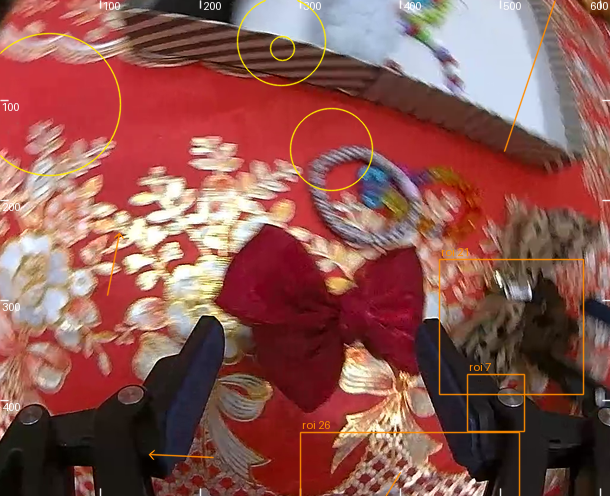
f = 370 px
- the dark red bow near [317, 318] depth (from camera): 16.3 centimetres.
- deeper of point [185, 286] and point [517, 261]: Point [517, 261].
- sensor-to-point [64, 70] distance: 17.0 centimetres.
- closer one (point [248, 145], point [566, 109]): Point [248, 145].
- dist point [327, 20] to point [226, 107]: 7.9 centimetres.
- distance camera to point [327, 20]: 18.2 centimetres.
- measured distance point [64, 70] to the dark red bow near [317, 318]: 20.9 centimetres.
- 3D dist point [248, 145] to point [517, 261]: 18.0 centimetres.
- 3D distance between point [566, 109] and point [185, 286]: 31.4 centimetres.
